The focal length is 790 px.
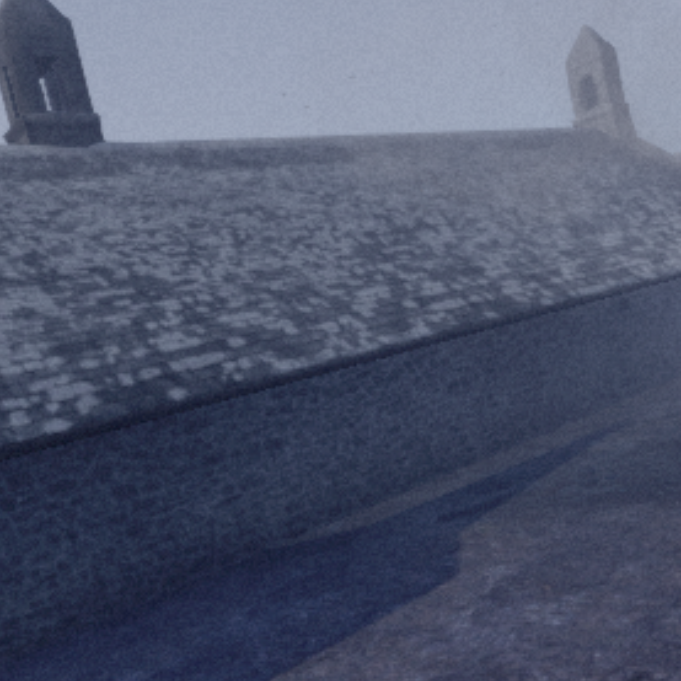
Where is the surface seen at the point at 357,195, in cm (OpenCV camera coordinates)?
(46, -382, 2146)

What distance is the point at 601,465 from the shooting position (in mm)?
14082

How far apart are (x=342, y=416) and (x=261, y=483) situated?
2175mm

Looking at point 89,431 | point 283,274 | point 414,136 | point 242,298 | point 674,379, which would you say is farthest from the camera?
point 414,136

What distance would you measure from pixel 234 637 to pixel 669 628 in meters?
5.09

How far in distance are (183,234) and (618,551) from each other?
37.6 feet

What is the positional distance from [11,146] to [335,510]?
1116 cm

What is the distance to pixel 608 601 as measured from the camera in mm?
8174

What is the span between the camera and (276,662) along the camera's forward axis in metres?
8.50

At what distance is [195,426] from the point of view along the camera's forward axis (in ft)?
42.4

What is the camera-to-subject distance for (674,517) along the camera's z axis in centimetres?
1038

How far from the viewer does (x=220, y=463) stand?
13.1 meters

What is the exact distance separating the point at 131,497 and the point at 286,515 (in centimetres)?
292

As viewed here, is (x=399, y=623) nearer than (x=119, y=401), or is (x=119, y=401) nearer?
(x=399, y=623)

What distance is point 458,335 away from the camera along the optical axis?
16796 mm

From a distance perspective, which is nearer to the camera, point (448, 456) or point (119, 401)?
point (119, 401)

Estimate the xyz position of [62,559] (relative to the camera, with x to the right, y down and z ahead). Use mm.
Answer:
(-4061, 3222, 11300)

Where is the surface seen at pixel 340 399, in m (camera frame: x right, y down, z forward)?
(0.00, 1.16, 14.85)

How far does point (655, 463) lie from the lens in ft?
44.0

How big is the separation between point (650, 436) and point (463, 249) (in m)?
6.89

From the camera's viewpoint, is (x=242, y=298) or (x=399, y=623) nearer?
(x=399, y=623)

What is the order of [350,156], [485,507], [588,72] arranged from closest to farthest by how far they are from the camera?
[485,507] → [350,156] → [588,72]

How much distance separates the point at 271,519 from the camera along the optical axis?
13555 mm
